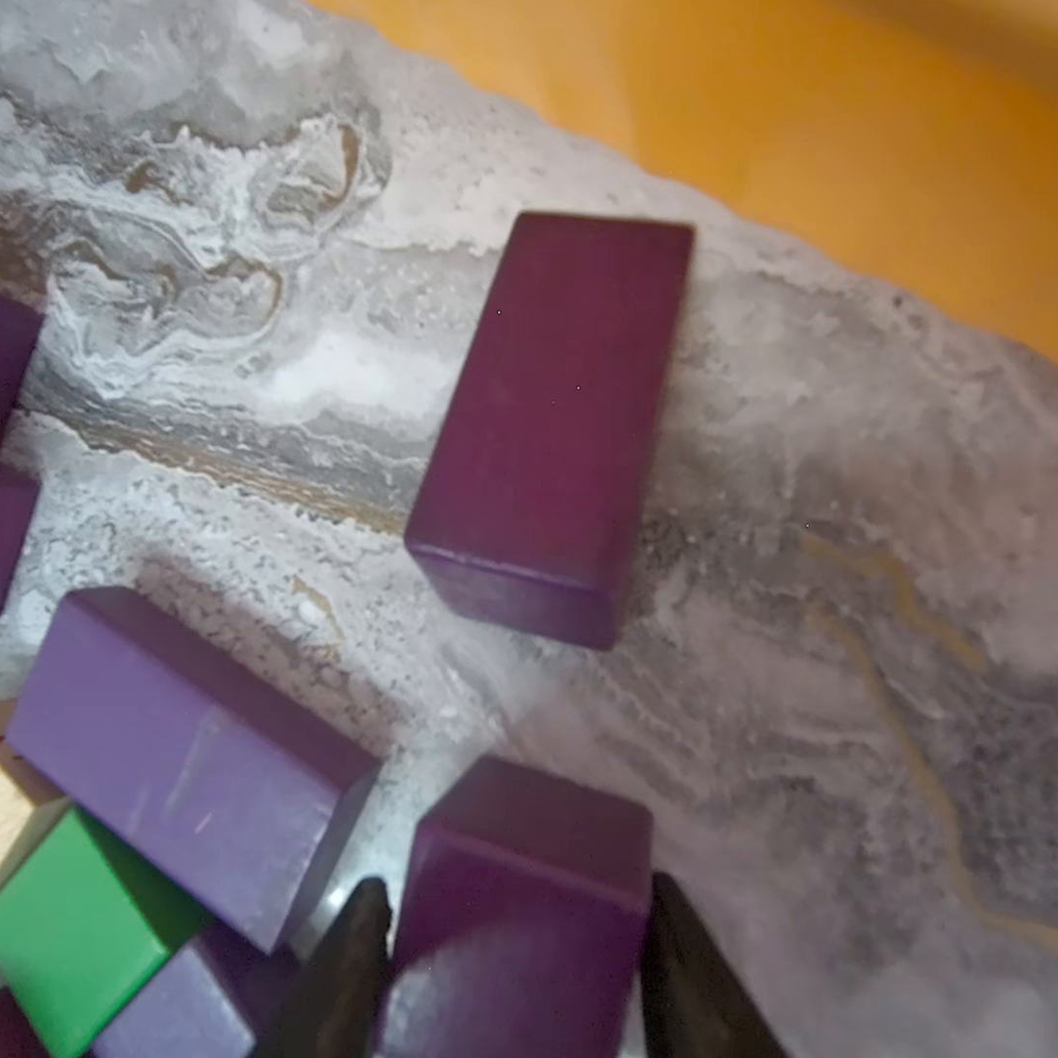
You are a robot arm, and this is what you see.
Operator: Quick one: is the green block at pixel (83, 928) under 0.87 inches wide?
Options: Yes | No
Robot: No
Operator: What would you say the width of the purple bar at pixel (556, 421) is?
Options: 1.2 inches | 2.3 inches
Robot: 1.2 inches
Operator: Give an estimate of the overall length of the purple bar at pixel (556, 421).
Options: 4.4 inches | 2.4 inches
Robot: 2.4 inches
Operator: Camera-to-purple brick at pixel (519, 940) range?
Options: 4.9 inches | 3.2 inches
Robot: 3.2 inches
